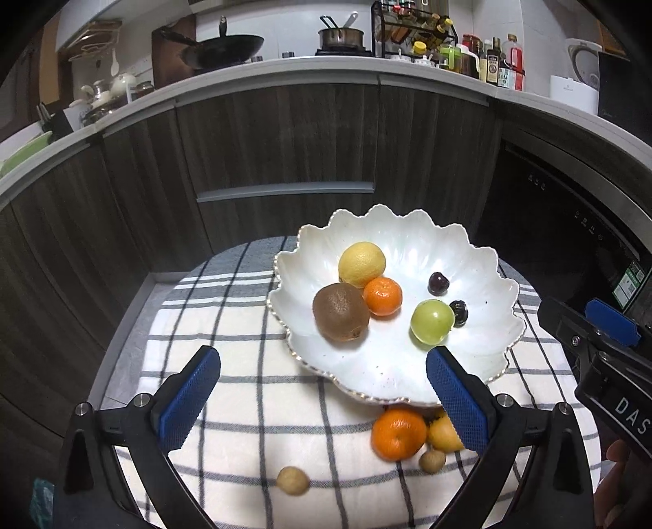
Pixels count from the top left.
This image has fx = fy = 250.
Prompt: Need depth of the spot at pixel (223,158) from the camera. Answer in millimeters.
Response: 655

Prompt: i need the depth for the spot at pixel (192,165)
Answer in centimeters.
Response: 66.1

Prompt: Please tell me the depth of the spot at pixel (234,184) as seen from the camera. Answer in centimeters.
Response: 72.0

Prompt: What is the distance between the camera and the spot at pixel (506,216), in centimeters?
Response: 59.6

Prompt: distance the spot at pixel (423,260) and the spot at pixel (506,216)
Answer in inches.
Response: 20.1

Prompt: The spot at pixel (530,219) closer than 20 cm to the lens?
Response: No

